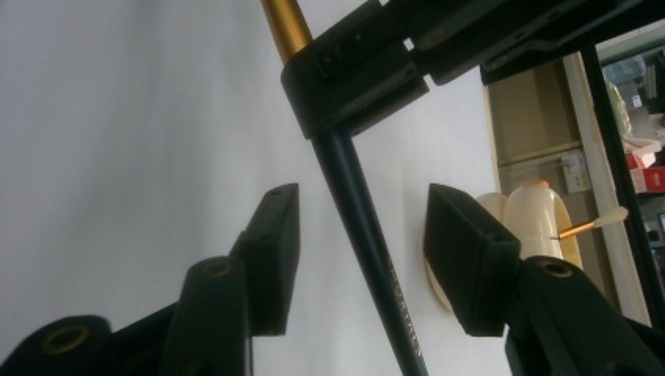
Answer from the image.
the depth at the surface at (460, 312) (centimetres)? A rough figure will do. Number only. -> 8
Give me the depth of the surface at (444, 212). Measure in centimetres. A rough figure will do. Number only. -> 9
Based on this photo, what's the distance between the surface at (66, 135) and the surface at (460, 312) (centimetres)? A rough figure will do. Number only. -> 14
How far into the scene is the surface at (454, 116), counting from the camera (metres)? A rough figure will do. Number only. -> 0.40
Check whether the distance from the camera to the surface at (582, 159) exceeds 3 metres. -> no
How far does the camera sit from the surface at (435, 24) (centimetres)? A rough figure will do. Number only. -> 8
